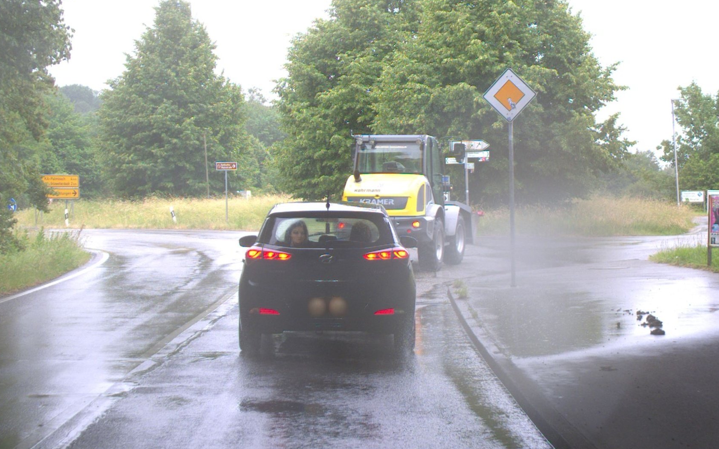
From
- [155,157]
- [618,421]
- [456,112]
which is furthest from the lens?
[155,157]

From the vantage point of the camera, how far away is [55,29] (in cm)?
2045

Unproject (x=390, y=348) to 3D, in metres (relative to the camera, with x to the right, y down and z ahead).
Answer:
(0.29, 1.14, 13.48)

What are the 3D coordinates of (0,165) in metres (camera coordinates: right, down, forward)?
(-5.45, -0.89, 22.11)

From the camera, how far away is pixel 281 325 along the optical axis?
13.4 m

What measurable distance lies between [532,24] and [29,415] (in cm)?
4247

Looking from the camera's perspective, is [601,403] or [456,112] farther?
[456,112]

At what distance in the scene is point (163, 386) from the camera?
37.8ft

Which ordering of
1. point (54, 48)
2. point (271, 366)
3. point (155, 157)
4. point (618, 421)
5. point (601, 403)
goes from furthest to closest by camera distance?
point (155, 157) > point (54, 48) > point (271, 366) > point (601, 403) > point (618, 421)

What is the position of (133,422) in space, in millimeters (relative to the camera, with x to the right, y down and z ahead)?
(-1516, 1319, 9805)

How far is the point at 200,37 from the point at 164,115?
495 centimetres

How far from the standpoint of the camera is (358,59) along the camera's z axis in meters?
59.5

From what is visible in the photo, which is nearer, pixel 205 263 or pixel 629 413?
pixel 629 413

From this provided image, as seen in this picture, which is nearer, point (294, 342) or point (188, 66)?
point (294, 342)

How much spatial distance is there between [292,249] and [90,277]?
1206 cm

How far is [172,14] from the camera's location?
259 ft

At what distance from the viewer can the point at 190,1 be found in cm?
7905

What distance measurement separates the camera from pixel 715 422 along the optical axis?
9.07 m

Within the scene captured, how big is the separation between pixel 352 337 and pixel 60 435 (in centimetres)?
443

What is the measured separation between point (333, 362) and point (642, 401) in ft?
12.8

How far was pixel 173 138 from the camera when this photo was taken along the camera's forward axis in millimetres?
77582

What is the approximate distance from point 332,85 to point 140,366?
48.5 meters

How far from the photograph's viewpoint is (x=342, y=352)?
13.5 meters
